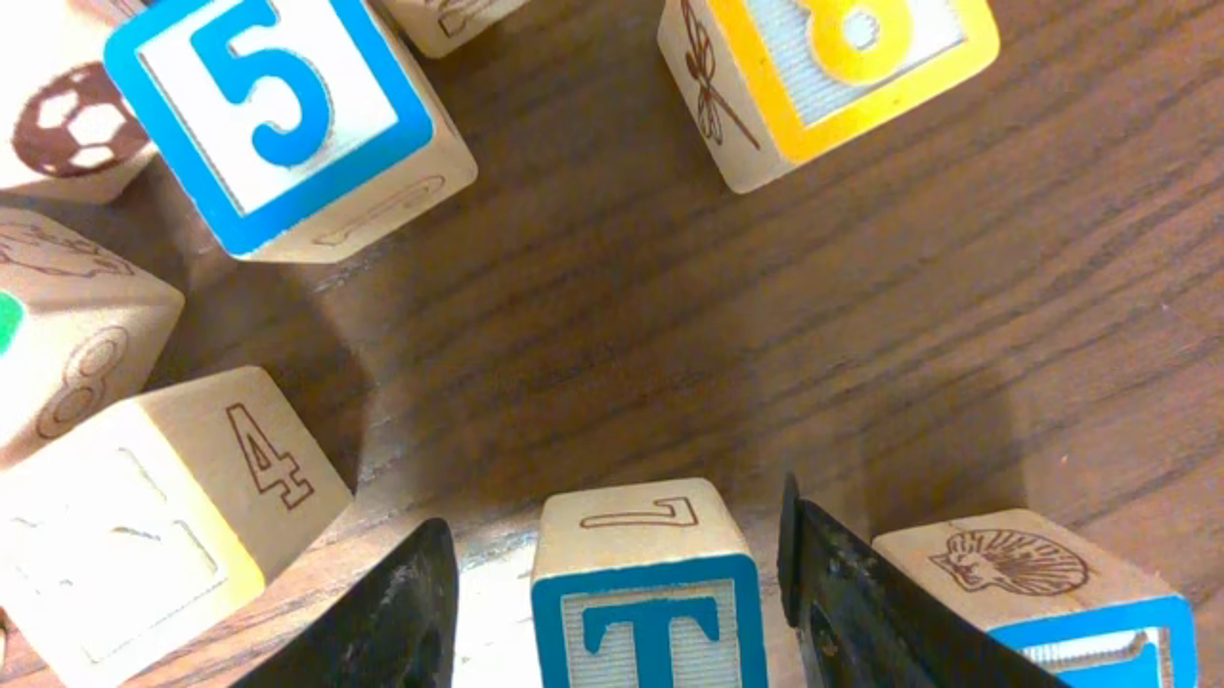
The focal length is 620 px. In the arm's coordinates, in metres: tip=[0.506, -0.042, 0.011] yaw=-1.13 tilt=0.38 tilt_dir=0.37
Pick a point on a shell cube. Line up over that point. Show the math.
Shell cube: at (1026, 572)
Going straight down, the gripper lands at: (604, 569)
Offset right in the image: about 0.063 m
Offset up in the image: about 0.000 m
Image right, in the arm's axes = (cos(yaw), sin(yaw)) = (cos(-1.13), sin(-1.13)) = (0.427, -0.904)
Image up, in the arm's axes = (-sin(yaw), cos(yaw)) = (0.904, 0.427)
Move = offset right * image right + offset up * image up = 0.063 * (0.427, -0.904) + 0.000 * (0.904, 0.427) = (0.027, -0.057) m
Target = tip + move = (0.506, -0.042) + (0.027, -0.057) = (0.533, -0.099) m
Length of the move = sqrt(0.027^2 + (-0.057)^2) = 0.063 m
Lined up before moving (within 0.02 m)? 0.063 >= 0.02, so no
